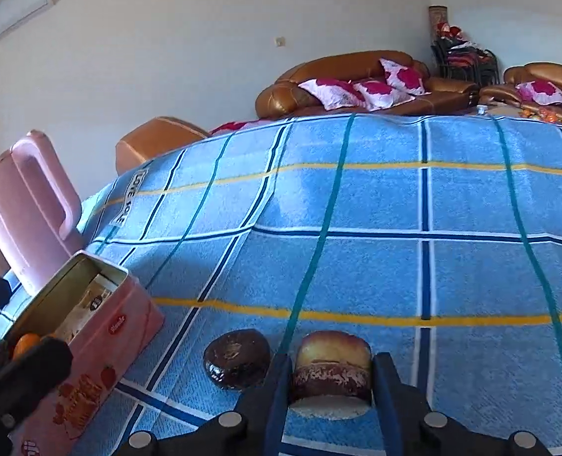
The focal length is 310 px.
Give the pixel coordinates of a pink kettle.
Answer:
(31, 209)

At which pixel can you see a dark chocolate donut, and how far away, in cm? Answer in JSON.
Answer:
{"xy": [238, 359], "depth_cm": 13.9}

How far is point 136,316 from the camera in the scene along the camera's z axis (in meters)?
0.19

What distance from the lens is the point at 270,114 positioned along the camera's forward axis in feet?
7.50

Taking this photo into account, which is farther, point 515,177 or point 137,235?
point 137,235

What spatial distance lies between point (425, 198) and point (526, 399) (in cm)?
17.6

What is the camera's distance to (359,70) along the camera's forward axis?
2486mm

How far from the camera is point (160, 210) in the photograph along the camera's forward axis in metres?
0.36

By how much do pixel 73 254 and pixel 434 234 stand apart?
47.5 centimetres

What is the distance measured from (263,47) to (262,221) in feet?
8.45

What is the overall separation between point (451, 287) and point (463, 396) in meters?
0.07

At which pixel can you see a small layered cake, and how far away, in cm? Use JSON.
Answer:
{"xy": [332, 371], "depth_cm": 9.5}

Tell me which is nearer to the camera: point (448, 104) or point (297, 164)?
point (297, 164)

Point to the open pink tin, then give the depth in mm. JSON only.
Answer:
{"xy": [78, 363], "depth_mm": 151}

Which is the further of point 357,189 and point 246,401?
point 357,189

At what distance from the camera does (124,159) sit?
1281 mm

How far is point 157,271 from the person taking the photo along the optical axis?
0.28 metres

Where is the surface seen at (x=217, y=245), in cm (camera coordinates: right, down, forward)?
(-5.7, 1.5, 26.9)

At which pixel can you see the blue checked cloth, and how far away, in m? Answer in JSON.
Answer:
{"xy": [425, 199], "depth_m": 0.229}

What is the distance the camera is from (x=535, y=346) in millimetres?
104

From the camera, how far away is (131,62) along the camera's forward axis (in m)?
1.81

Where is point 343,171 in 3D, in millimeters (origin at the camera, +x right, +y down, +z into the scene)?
(56, -53, 274)
